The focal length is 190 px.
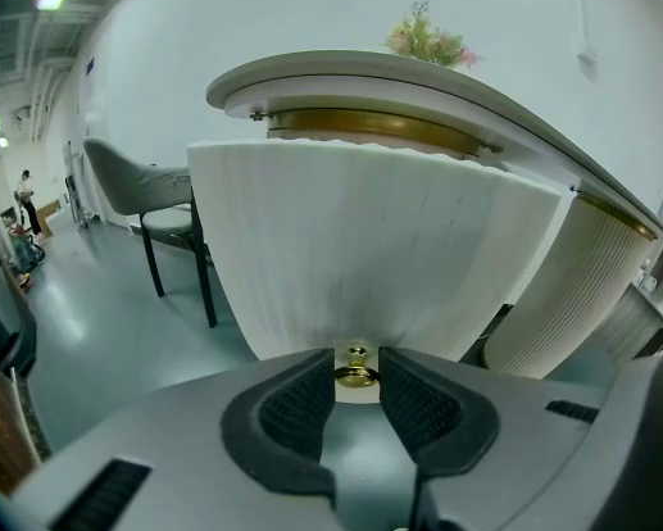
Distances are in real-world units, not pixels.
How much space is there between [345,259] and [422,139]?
0.599 feet

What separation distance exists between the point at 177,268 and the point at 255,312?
136.8cm

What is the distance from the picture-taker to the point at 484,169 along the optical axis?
5.9 centimetres

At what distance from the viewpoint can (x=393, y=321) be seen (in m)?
0.103

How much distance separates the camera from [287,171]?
0.080 m

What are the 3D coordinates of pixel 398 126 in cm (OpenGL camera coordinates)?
(6.7, 14.6, -16.6)

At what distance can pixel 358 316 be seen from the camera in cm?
10.5

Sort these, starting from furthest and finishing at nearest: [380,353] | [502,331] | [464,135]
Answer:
[502,331] > [464,135] > [380,353]

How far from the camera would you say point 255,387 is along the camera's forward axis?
0.231 feet

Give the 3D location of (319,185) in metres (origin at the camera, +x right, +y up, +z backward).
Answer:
(-0.005, 0.034, -0.079)

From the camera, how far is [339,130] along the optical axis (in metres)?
0.192

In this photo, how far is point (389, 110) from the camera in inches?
5.80

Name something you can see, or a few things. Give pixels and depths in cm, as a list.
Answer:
- brass knob (355, 372): 10.9 cm

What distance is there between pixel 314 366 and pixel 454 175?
4.29 inches

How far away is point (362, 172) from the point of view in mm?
71

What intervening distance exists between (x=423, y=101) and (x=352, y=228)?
0.119m

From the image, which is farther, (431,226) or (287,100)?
(287,100)

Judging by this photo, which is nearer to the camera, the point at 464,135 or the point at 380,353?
the point at 380,353
